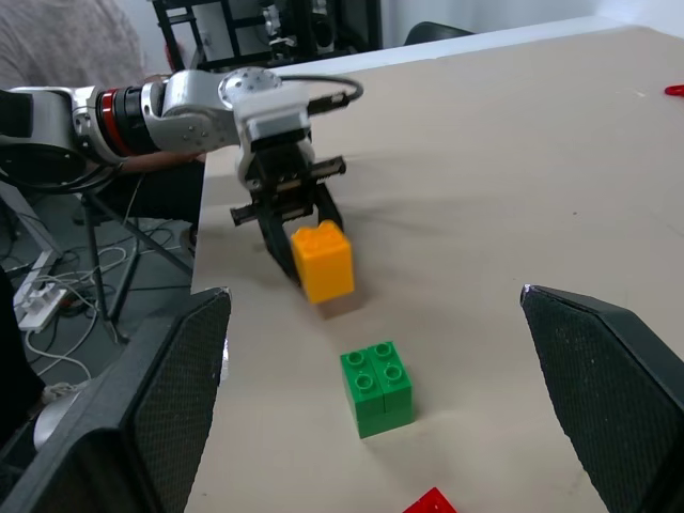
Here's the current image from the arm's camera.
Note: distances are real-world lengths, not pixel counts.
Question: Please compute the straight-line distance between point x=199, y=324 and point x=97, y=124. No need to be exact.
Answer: ~334 mm

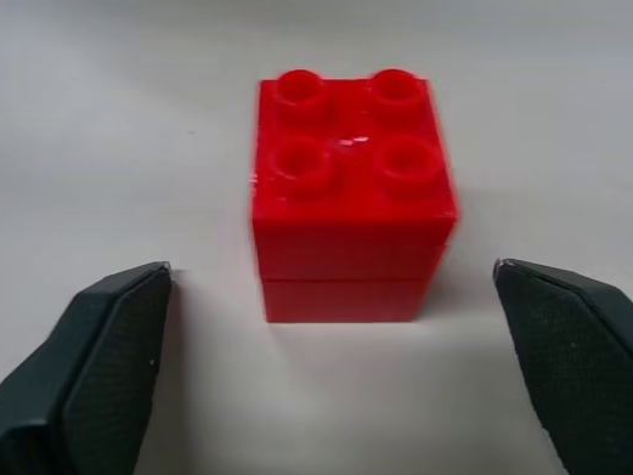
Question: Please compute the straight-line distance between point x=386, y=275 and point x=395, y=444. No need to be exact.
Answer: ~30 mm

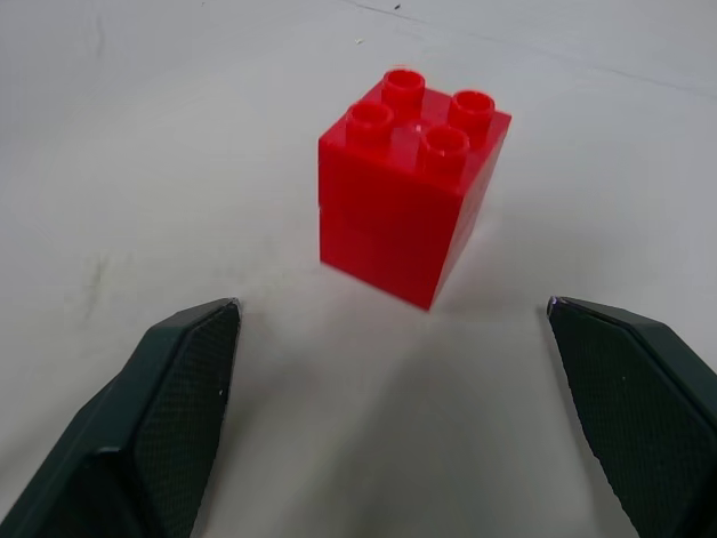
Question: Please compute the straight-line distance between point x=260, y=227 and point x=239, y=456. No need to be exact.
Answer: ~58 mm

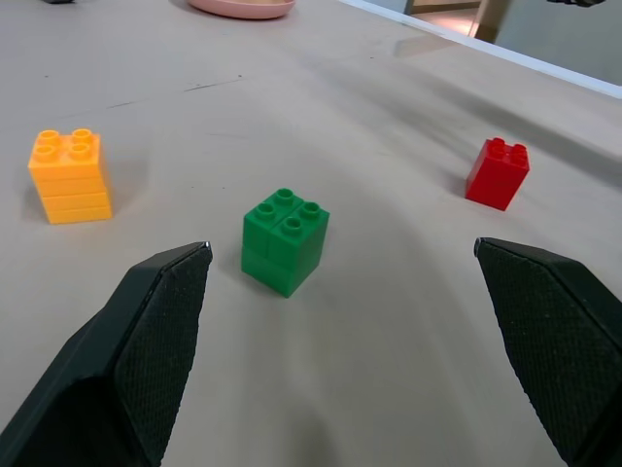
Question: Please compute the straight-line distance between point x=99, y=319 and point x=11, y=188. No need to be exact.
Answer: ~232 mm

